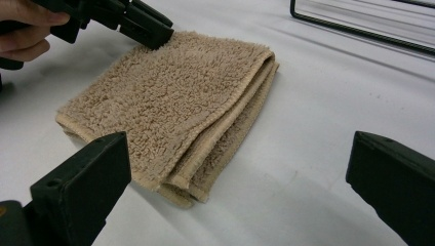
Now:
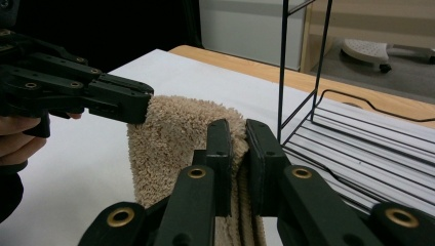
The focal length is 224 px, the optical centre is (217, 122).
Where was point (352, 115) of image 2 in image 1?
out of view
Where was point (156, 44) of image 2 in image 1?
out of view
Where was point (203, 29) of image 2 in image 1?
out of view
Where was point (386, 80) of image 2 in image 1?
out of view
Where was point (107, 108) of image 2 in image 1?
moved
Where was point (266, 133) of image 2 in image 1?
on the gripper
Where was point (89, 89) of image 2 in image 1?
moved
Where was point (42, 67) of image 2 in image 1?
out of view
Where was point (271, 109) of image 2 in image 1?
out of view
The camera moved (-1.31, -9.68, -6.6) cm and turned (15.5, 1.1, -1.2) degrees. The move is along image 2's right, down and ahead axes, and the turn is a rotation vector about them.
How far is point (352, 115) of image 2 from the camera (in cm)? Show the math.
In image 1: out of view, so can't triangulate
Estimated depth: about 35.6 cm
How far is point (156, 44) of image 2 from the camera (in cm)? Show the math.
In image 1: out of view, so can't triangulate
Estimated depth: about 164.4 cm
